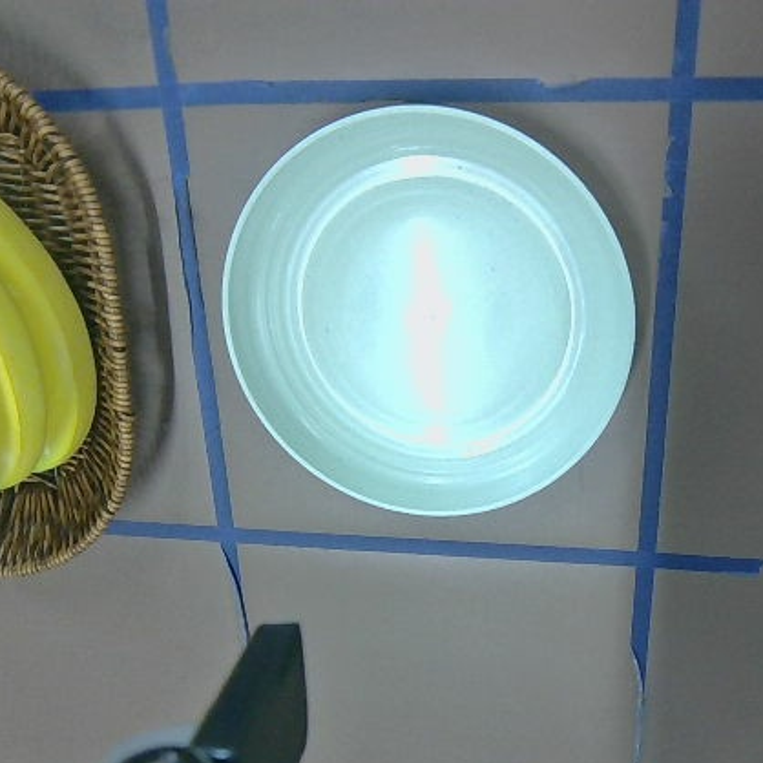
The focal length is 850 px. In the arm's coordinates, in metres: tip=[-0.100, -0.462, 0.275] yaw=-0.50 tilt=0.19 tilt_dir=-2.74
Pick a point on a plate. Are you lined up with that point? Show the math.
Plate: at (431, 309)
Going straight down, the gripper lands at: (595, 327)
Error right in the picture ~ -0.079 m
Error up in the picture ~ 0.006 m
Picture right, in the arm's axes = (cos(yaw), sin(yaw)) = (cos(-0.50), sin(-0.50)) = (0.878, -0.479)
Picture up, in the arm's axes = (-sin(yaw), cos(yaw)) = (0.479, 0.878)
Move = error right * picture right + error up * picture up = -0.079 * (0.878, -0.479) + 0.006 * (0.479, 0.878) = (-0.066, 0.043) m
New position = tip + move = (-0.100, -0.462) + (-0.066, 0.043) = (-0.166, -0.419) m
Distance to move = sqrt((-0.066)**2 + 0.043**2) = 0.079 m
Lined up (within 0.02 m)? 0.079 >= 0.02, so no
